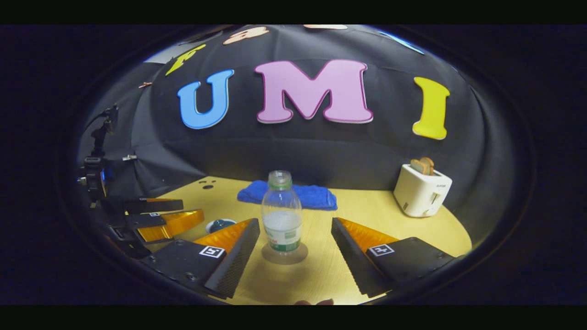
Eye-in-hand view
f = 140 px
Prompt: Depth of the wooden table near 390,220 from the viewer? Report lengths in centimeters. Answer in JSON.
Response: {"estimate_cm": 35.8}

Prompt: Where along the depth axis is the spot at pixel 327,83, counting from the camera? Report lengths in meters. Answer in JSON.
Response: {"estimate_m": 0.342}

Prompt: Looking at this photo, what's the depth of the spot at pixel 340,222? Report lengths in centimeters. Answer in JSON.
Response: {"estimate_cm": 13.3}

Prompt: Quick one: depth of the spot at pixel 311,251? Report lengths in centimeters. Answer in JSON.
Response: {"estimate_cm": 27.1}

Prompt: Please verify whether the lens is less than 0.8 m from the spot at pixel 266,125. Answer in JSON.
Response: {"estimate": true}

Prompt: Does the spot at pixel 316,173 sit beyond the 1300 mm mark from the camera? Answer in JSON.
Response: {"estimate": false}

